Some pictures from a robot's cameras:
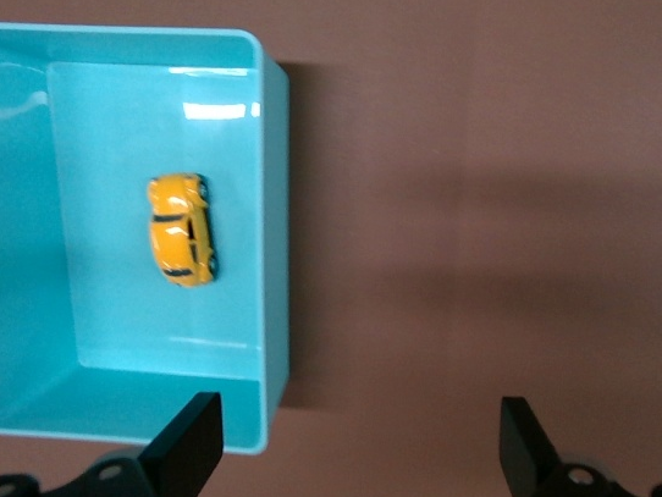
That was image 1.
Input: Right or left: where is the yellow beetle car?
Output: left
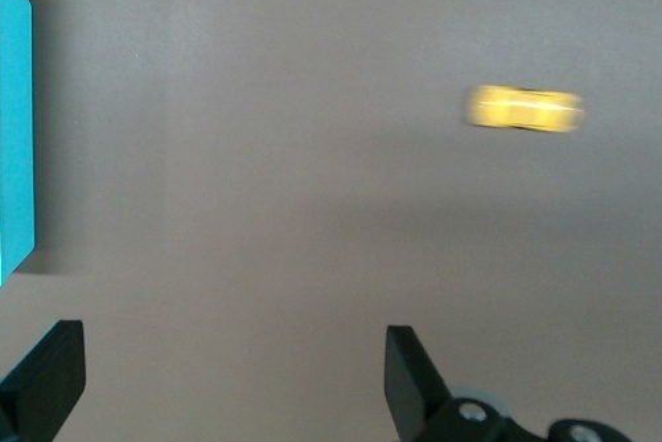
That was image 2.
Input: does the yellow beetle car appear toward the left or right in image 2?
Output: right
